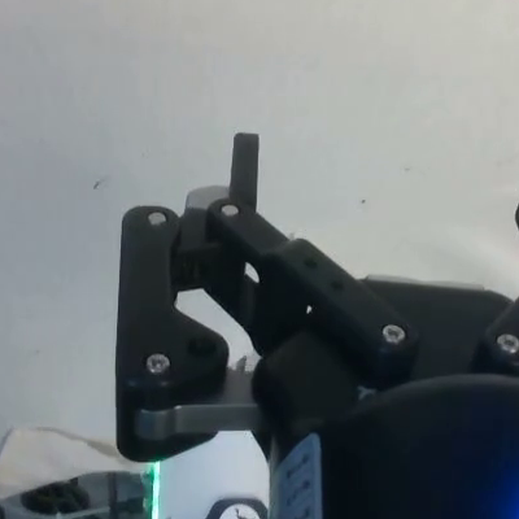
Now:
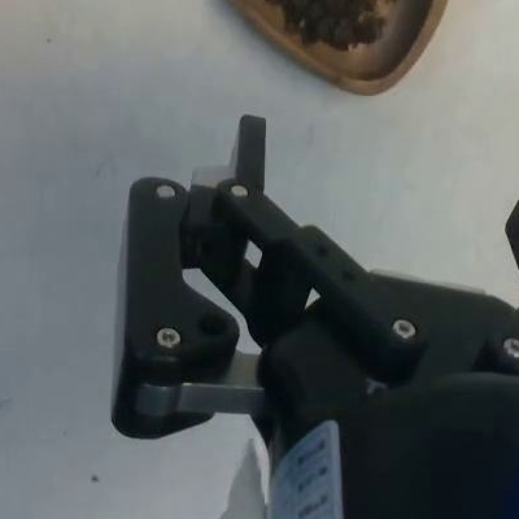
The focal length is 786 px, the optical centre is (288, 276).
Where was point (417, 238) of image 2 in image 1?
[469, 63]
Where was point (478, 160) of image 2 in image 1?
out of view
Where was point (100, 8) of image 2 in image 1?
out of view
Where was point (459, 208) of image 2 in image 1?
[506, 39]
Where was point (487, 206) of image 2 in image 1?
out of view
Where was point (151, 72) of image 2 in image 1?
out of view
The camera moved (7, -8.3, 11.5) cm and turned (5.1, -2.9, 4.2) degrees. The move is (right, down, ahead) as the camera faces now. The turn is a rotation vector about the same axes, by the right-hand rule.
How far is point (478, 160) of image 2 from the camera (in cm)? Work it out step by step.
Match in image 1: out of view, so can't triangulate
Estimated depth ≈ 38.9 cm
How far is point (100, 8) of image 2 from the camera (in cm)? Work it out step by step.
Match in image 1: out of view, so can't triangulate
Estimated depth ≈ 34.1 cm
